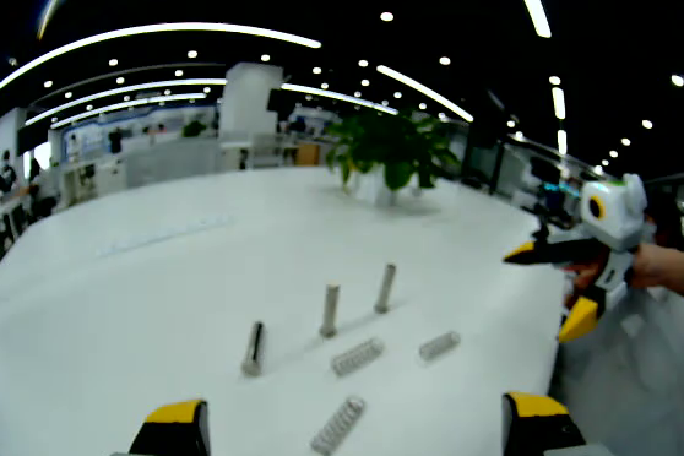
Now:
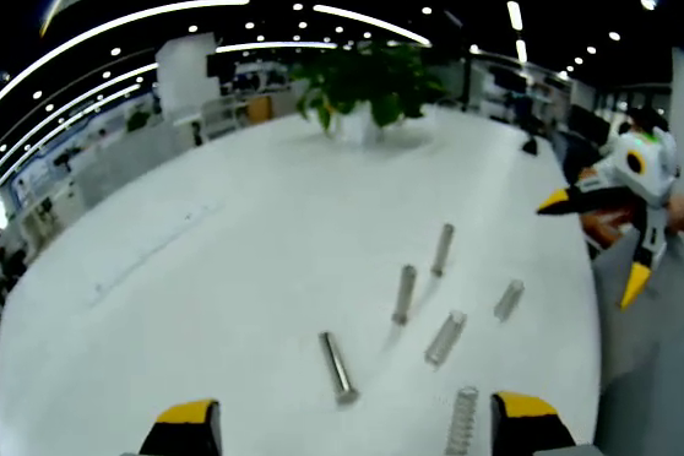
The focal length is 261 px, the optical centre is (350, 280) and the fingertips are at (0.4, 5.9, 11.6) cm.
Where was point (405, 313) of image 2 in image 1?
[331, 328]
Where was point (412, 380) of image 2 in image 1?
[311, 379]
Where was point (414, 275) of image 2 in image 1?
[338, 289]
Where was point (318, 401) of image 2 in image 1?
[232, 370]
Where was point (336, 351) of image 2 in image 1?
[262, 339]
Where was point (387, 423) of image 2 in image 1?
[274, 402]
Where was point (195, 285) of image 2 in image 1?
[186, 269]
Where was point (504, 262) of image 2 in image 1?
[451, 317]
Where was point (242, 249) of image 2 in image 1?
[233, 255]
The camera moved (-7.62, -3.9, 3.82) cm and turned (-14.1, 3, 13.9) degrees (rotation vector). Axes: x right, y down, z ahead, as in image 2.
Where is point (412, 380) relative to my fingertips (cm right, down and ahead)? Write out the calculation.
Match in image 1: (311, 379)
Lens distortion: small
Corrected for the turn = (311, 379) rotated by (14.1, -3, -13.9) degrees = (316, 319)
Shift in x = 316 - 412 = -96 px
Pixels from centre = 316 - 350 = -34 px
Depth = (focal length * move right - pixels from centre * move ahead) / shift = (261 * (-7.62) - (-34) * 3.82) / (-96) = (-1988.82 - (-129.88)) / (-96) = -1858.94 / (-96) = 19.4 cm
Right of the camera: about 4.9 cm
Down from the camera: about 8.0 cm
Offset = (right, down, depth) - fingertips = (4.9, 8.0, 19.4) - (0.4, 5.9, 11.6) = (4.5, 2.1, 7.8) cm
If I closed now, would that point be between the fingertips? no
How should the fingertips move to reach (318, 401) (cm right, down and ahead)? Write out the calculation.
Match in image 1: (232, 370)
Lens distortion: too large to triangulate
Depth by eye: about 17.5 cm
Right of the camera: about -2.4 cm
Down from the camera: about 8.8 cm
Offset = (right, down, depth) - fingertips = (-2.4, 8.8, 17.5) - (0.4, 5.9, 11.6) = (-2.8, 2.9, 5.9) cm
If I closed now, would that point be between the fingertips? no
